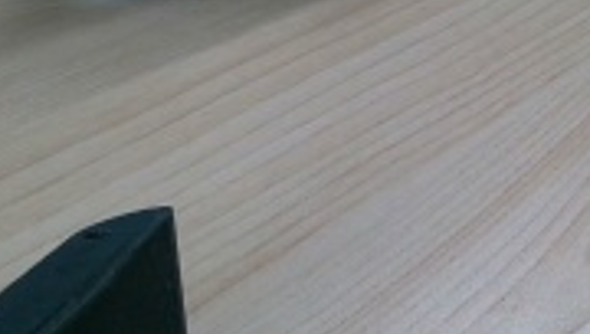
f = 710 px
**For the spot at pixel column 480, row 201 and the spot at pixel column 96, row 263, how much farther from the camera is the first?**
Approximately 108 mm.

**Depth estimate for the spot at pixel column 149, row 332, please.**
Estimated at 90 mm.

**Check the photo: how much farther is the spot at pixel column 77, row 93 than the spot at pixel column 529, row 270?**
The gap is 64 mm.

**Quick one: depth of the spot at pixel column 365, row 18?**
Maybe 263 mm.

**Please report the distance between the lens and the spot at pixel column 290, row 243.**
The depth is 185 mm.

**How much is the distance from the spot at pixel column 480, row 201 to the spot at pixel column 529, row 270?**
It comes to 26 mm.

